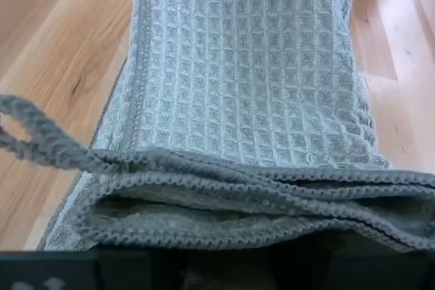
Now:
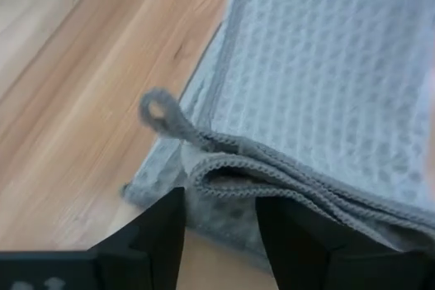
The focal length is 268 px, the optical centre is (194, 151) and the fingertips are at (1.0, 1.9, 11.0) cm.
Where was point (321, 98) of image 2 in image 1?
[256, 107]
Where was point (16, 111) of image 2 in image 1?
out of view
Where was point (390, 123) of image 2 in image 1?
[334, 116]
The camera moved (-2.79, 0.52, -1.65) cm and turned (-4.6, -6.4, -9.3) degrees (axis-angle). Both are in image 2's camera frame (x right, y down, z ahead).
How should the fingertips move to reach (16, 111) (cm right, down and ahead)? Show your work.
In image 1: out of view, so can't triangulate
Depth ≈ 12.7 cm
Right of the camera = (x − centre x) × depth / focal length = (16 − 194) × 12.7 / 268 = -8.4 cm
Down from the camera = (y − centre y) × depth / focal length = (111 − 151) × 12.7 / 268 = -1.9 cm
From the fingertips = (right, down, depth) − fingertips = (-8.4, -1.9, 12.7) − (1.0, 1.9, 11.0) = (-9.4, -3.8, 1.7) cm
Between the fingers? no
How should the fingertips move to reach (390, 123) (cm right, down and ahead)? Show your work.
In image 1: (334, 116)
Lens distortion: small
With the camera's turn undone = (334, 116) rotated by (4.6, 6.4, 9.3) degrees = (382, 118)
Parallax in x = 382 − 390 = -8 px, too small to triangulate
Depth ≈ 14.6 cm
Right of the camera = (x − centre x) × depth / focal length = (390 − 194) × 14.6 / 268 = 10.7 cm
Down from the camera = (y − centre y) × depth / focal length = (123 − 151) × 14.6 / 268 = -1.5 cm
From the fingertips = (right, down, depth) − fingertips = (10.7, -1.5, 14.6) − (1.0, 1.9, 11.0) = (9.7, -3.4, 3.6) cm
Between the fingers? no
